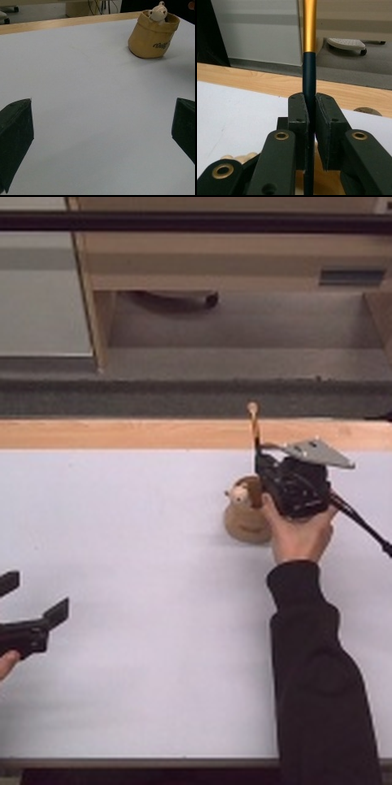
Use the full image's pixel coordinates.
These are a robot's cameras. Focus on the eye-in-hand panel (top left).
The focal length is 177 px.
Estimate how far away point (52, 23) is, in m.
0.48
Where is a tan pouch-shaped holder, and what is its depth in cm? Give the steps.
Location: (153, 37)
Opposite edges: (136, 22), (170, 39)
Size in pixels = sqrt((170 - 136)^2 + (39 - 22)^2) = 38 px
Real size ≈ 7.6 cm
Depth = focal length * real size / size in pixels = 177 * 7.6 / 38 = 35.4 cm
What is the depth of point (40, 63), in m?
0.32
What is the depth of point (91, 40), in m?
0.41
